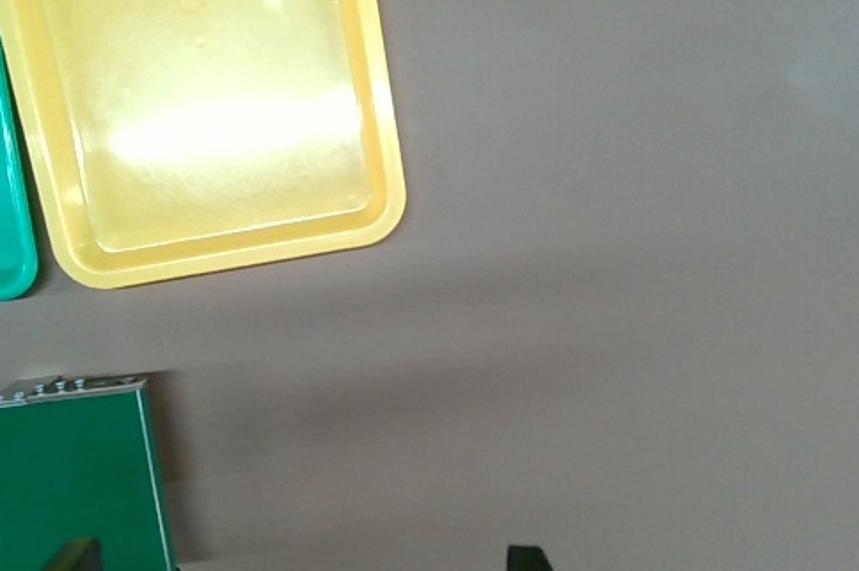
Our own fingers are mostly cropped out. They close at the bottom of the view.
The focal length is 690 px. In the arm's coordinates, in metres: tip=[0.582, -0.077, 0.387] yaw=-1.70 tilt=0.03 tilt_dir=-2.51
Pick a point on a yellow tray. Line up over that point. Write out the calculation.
Yellow tray: pixel (192, 32)
Where the gripper would land: (325, 318)
Offset right in the picture ≈ -0.095 m
Offset up in the picture ≈ 0.217 m
Picture right, in the arm's axes = (cos(yaw), sin(yaw)) = (cos(-1.70), sin(-1.70)) = (-0.129, -0.992)
Picture up, in the arm's axes = (-sin(yaw), cos(yaw)) = (0.992, -0.129)
Move = offset right × picture right + offset up × picture up = -0.095 × (-0.129, -0.992) + 0.217 × (0.992, -0.129) = (0.228, 0.066) m
New position = tip + move = (0.582, -0.077) + (0.228, 0.066) = (0.810, -0.011) m
Distance to move = √(0.228² + 0.066²) = 0.237 m
Lined up before the move (within 0.02 m)? 0.237 ≥ 0.02, so no
